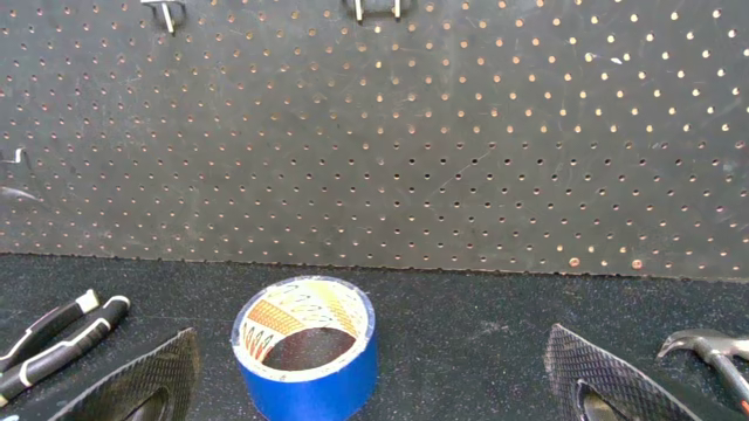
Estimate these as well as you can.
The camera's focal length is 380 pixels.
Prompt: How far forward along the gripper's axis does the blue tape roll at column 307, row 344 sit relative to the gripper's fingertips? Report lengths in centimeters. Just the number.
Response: 13.7

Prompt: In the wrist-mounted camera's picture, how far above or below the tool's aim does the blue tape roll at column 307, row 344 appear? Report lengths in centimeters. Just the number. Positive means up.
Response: -15.4

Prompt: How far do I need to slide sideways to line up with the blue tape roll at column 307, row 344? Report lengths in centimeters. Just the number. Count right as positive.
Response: -5.3

